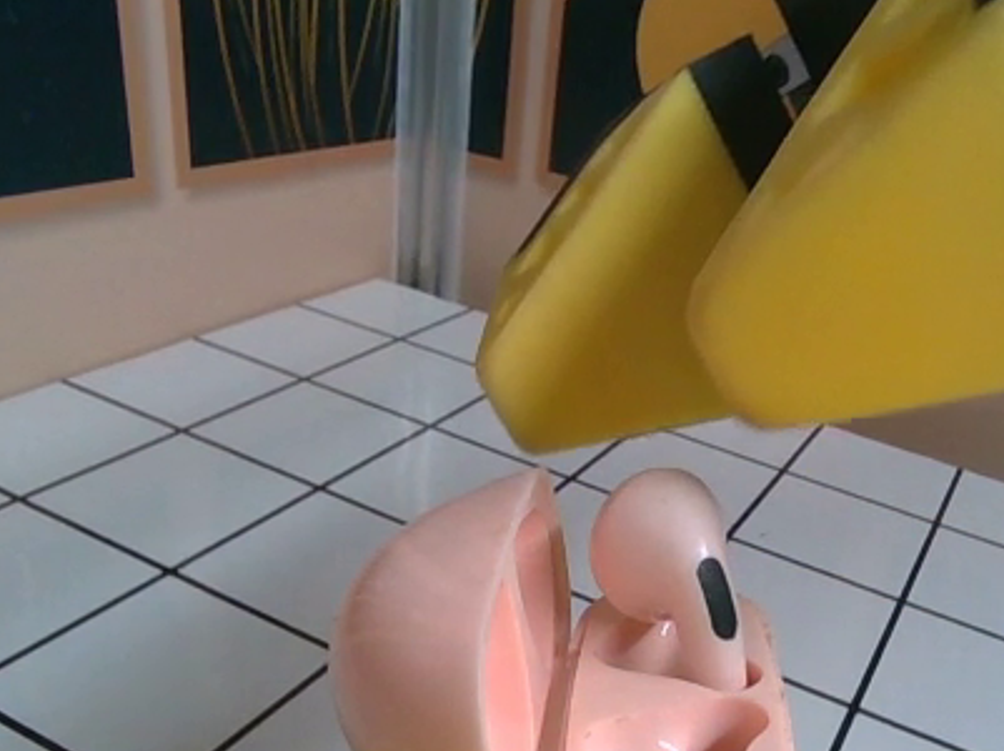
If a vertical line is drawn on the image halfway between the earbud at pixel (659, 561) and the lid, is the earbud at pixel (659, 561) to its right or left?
Right.
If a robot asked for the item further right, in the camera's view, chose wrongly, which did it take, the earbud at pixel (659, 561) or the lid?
The lid.
